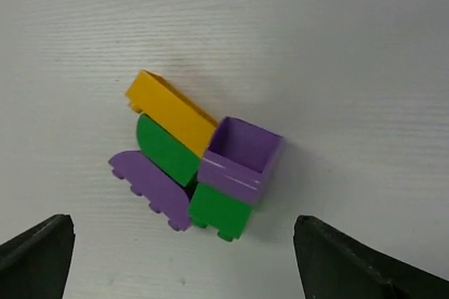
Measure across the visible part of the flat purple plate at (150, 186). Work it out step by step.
Actual size ≈ 1.9 cm
Edge pixels: (145, 198), (166, 174)
Apparent size = √((166 − 145)² + (198 − 174)²) = 32 px
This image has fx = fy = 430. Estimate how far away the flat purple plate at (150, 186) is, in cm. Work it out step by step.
Distance = focal length × actual size / apparent size = 430 × 1.9 / 32 = 25.5 cm
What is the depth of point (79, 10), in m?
0.293
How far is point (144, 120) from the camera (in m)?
0.249
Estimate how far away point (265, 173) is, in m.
0.203
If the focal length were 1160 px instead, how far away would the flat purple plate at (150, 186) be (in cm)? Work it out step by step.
Distance = focal length × actual size / apparent size = 1160 × 1.9 / 32 = 68.9 cm
